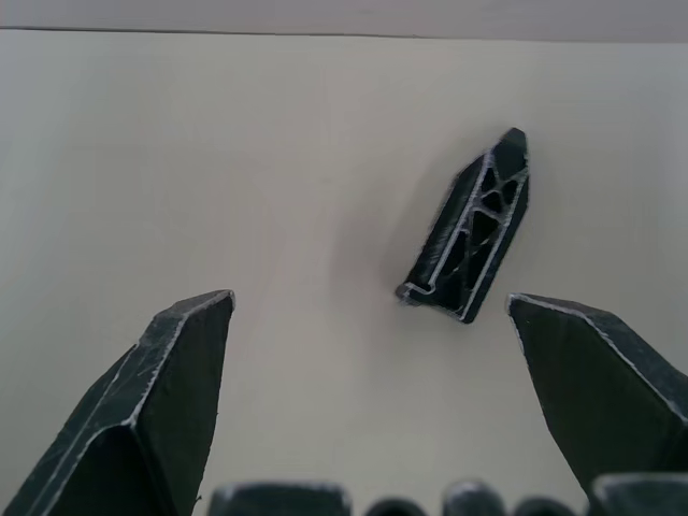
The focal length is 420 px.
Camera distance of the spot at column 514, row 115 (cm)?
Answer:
16.4 cm
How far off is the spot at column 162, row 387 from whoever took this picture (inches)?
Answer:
2.5 in
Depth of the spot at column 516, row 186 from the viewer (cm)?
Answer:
15.3 cm
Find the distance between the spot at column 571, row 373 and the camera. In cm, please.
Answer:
7.9 cm
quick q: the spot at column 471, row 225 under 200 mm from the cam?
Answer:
Yes
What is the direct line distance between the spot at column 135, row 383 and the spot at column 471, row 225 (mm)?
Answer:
119 mm
